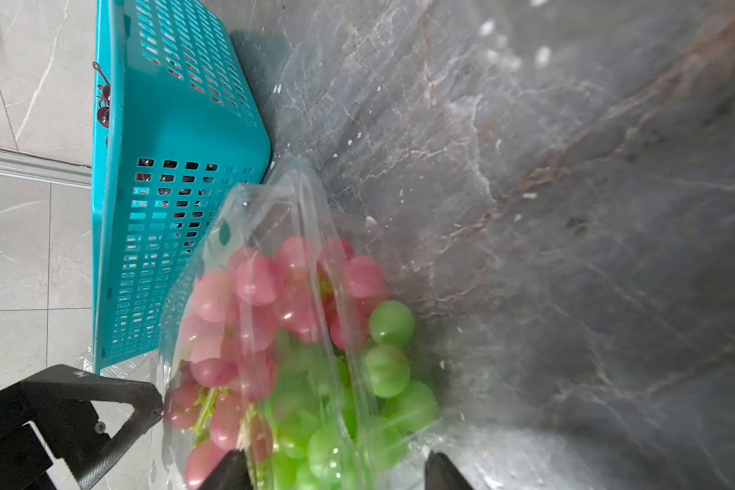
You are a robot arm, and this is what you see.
**Question:** If the end effector should aim straight at the teal basket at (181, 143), what in-plane move is needed (cm)? No need to be exact. Return JSON. Positive means right and down.
**Answer:** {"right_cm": -10, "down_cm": -7}

**Question:** Give me the range from the camera to the teal basket. I need it in cm. No need to be exact. Return JSON.
**Answer:** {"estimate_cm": 19}

